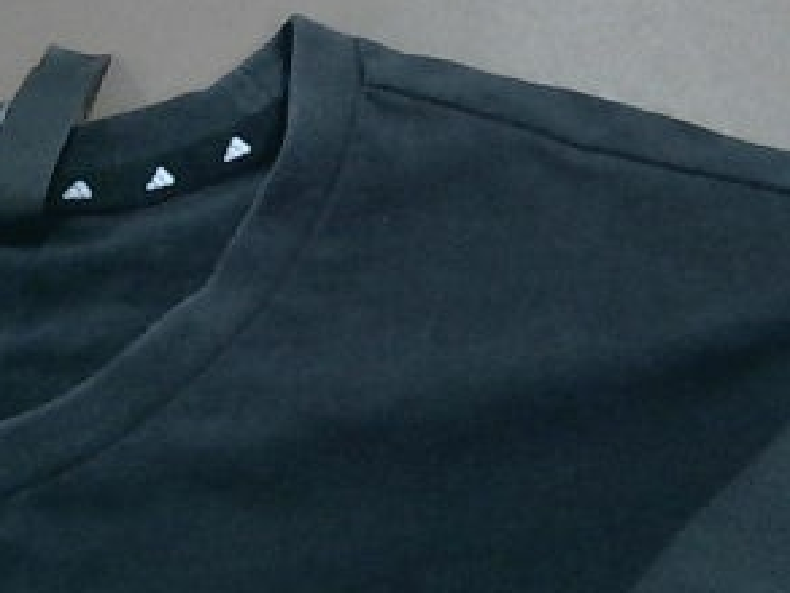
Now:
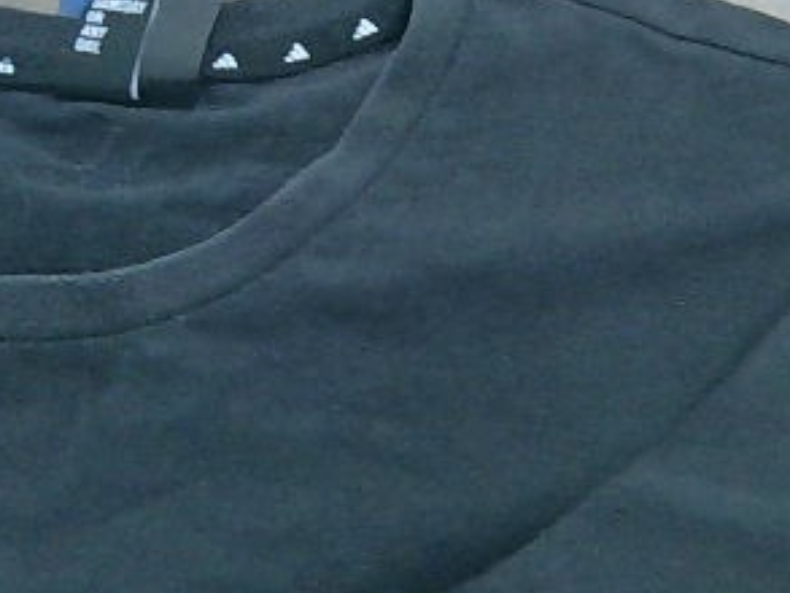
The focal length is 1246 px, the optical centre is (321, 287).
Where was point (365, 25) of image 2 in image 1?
[237, 145]
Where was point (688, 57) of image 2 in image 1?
[598, 170]
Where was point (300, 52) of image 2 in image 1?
[164, 177]
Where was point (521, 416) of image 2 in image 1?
out of view
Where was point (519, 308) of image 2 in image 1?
[422, 464]
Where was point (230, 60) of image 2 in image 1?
[84, 189]
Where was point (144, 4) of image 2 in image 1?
out of view
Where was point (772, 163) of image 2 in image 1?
[698, 284]
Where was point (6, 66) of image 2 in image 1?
out of view
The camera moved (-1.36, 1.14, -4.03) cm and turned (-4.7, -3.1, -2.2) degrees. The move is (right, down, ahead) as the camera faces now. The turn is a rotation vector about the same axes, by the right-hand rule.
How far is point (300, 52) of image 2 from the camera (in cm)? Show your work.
In image 1: (164, 177)
Lens distortion: small
Without the rotation = (164, 177) rotated by (4.7, 3.1, 2.2) degrees = (237, 69)
Shift in x = 237 - 300 = -63 px
Pixels from centre = 237 - 321 = -84 px
Depth = (focal length * move right - pixels from centre * move ahead) / shift = (1246 * (-1.36) - (-84) * (-4.03)) / (-63) = (-1694.56 - 338.52) / (-63) = -2033.08 / (-63) = 32.3 cm
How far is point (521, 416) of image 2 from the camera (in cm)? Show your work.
In image 1: out of view, so can't triangulate
Depth by eye ~ 29.2 cm
